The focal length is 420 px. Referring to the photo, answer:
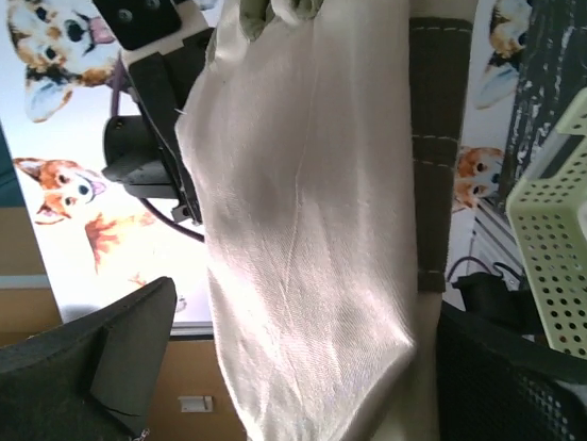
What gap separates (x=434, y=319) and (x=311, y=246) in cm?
3.7

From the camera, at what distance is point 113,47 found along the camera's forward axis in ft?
2.405

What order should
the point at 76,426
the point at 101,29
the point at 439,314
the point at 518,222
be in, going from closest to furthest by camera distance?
1. the point at 76,426
2. the point at 439,314
3. the point at 518,222
4. the point at 101,29

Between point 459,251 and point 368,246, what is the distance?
88.4cm

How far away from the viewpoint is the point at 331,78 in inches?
3.94

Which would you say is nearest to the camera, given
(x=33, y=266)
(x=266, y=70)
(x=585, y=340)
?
(x=266, y=70)

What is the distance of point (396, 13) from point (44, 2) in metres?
0.830

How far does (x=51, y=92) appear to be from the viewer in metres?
0.767

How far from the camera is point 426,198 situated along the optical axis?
95 millimetres

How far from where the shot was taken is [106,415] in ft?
0.293

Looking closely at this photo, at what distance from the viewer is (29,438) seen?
0.206 ft

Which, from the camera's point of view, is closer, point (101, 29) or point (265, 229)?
point (265, 229)

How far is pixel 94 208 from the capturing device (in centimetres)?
86.3

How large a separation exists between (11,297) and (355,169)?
4.607 feet

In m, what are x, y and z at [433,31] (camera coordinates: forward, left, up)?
(0.091, -0.030, 0.041)

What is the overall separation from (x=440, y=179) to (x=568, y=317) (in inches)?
19.68

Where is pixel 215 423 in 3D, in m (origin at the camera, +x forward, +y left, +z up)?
(1.287, 0.246, -0.637)

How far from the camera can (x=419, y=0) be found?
0.297ft

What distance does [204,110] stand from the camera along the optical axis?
15.3 cm

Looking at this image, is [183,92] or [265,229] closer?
[265,229]

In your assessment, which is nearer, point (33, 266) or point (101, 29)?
point (101, 29)

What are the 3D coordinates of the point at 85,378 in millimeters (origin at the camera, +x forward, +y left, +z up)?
(80, 41, -31)

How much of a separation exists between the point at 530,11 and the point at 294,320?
31.96 inches
